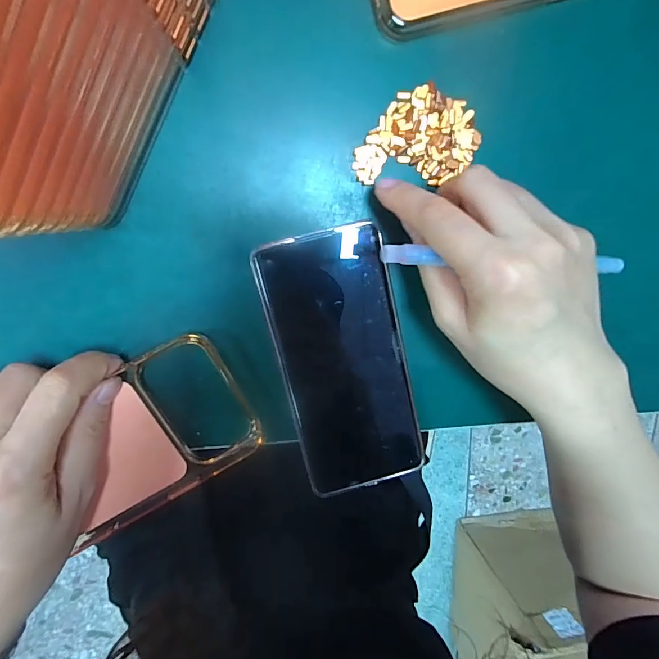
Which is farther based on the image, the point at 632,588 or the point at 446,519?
the point at 446,519

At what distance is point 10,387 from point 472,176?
0.238 m

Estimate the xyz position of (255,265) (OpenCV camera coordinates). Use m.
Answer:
(-0.040, -0.035, 0.219)

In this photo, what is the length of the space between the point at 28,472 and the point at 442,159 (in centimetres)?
25.3

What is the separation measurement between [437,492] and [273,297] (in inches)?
46.72

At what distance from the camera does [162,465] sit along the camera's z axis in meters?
0.235

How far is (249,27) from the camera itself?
22.5 cm

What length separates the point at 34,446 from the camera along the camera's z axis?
0.172 m

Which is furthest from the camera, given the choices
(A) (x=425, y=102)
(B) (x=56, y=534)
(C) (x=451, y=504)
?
(C) (x=451, y=504)

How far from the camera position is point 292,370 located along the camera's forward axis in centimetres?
23.8

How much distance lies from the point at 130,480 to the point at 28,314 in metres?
0.111

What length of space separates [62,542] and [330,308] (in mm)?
176

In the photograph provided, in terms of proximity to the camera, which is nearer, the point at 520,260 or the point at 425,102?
the point at 520,260

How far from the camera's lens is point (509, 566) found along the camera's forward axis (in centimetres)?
111.3

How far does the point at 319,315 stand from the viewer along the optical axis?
0.760ft

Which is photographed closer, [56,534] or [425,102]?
[56,534]

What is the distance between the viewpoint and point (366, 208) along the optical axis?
0.764 feet

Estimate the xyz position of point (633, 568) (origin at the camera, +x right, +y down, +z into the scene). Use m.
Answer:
(0.189, 0.149, 0.250)

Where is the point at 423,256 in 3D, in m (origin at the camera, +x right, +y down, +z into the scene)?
(0.045, -0.035, 0.192)

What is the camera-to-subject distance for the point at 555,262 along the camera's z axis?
171 millimetres

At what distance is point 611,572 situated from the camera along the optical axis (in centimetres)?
25.9

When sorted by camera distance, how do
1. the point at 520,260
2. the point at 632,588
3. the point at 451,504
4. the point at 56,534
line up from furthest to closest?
the point at 451,504, the point at 632,588, the point at 56,534, the point at 520,260

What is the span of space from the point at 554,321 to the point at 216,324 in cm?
18.8
